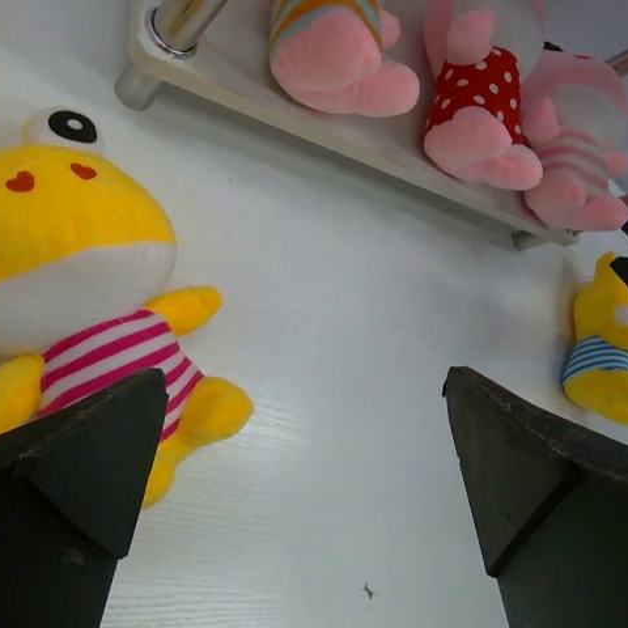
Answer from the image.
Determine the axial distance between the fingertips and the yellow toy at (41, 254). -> 7 centimeters
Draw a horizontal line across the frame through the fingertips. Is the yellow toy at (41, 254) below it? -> no
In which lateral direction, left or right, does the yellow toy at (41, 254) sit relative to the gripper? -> left
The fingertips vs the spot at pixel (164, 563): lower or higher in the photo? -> higher
